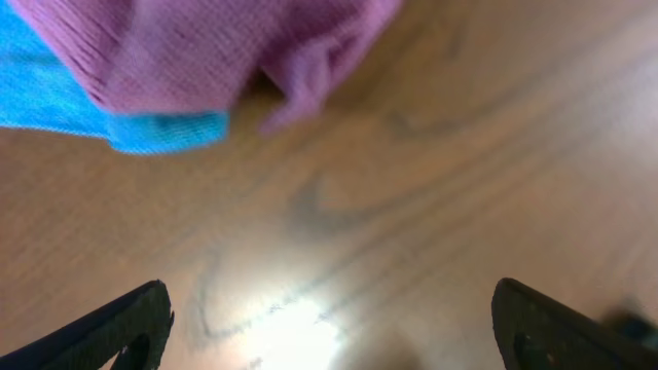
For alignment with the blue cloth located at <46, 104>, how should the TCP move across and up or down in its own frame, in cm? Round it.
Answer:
left: 15 / up: 4
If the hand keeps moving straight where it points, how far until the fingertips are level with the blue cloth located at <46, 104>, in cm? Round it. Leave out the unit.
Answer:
10
